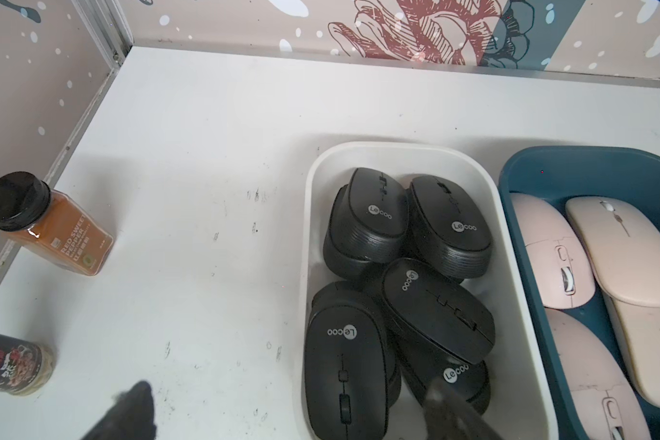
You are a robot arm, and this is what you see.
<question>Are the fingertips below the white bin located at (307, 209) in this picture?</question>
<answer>Yes.</answer>
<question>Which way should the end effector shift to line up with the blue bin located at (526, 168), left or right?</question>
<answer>Right.</answer>
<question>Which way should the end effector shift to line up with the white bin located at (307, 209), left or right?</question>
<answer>Right.</answer>
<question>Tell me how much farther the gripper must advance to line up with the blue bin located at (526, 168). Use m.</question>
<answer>0.22 meters.</answer>
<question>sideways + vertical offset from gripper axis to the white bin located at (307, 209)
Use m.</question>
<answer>Right: 0.02 meters; down: 0.03 meters.</answer>
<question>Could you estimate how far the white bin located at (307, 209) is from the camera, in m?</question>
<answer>0.27 meters.</answer>
